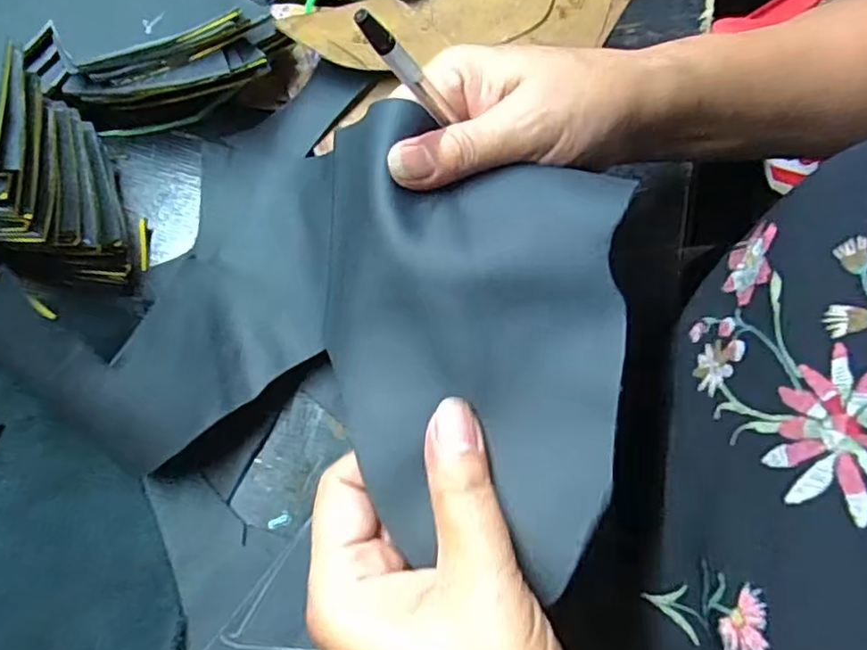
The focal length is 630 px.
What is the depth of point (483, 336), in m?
0.213
